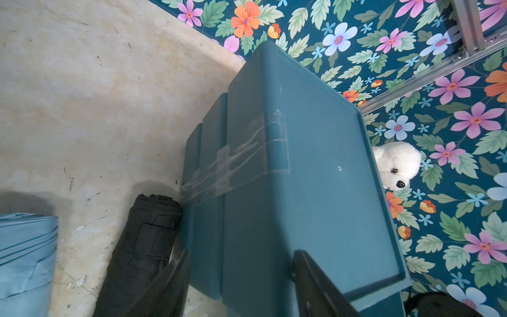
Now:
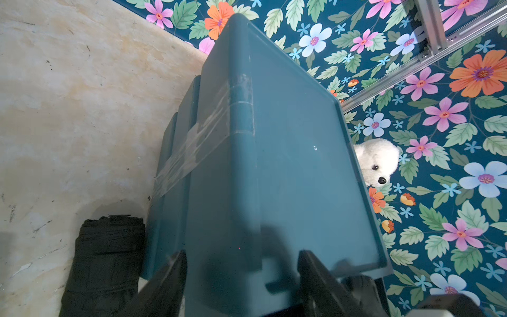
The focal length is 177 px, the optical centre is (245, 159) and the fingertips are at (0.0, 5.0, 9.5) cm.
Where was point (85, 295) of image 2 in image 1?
[132, 254]
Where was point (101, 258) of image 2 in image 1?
[148, 227]
